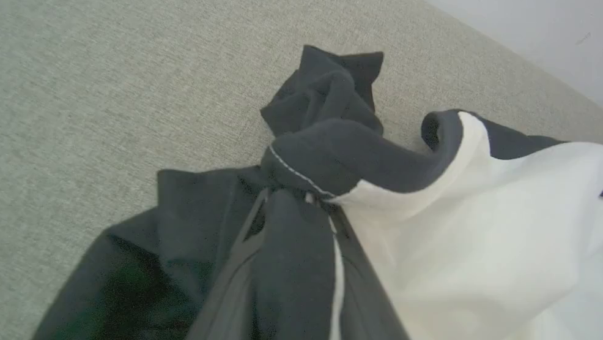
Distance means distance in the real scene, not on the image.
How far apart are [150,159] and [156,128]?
2.0cm

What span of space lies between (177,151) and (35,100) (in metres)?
0.087

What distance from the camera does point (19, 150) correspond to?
153mm

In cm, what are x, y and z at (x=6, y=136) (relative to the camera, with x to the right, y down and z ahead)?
(-15.6, -1.7, 15.5)

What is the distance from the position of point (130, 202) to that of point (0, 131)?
8.4 cm

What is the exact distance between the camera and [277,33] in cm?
23.2

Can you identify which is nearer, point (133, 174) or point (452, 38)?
point (133, 174)

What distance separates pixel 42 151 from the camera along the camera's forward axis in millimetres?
155

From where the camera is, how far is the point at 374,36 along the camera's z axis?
26.1 centimetres

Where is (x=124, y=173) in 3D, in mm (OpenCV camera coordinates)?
(-92, 2, 158)

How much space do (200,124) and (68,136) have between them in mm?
69

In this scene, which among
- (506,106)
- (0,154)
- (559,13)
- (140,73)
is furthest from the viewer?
(559,13)

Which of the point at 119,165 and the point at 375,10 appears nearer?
the point at 119,165

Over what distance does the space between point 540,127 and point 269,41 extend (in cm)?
25.3

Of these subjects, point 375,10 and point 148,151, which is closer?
point 148,151

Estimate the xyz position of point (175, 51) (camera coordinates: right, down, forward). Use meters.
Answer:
(-0.086, -0.080, 0.202)

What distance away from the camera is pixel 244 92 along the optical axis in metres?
0.196

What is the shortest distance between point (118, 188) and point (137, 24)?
127 millimetres

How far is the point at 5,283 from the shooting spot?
0.130 meters

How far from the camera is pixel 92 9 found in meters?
0.208

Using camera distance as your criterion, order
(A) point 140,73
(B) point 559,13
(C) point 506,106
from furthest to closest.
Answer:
(B) point 559,13
(C) point 506,106
(A) point 140,73

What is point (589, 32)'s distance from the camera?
1.129 feet

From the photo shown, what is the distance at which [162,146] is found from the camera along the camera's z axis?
0.552ft
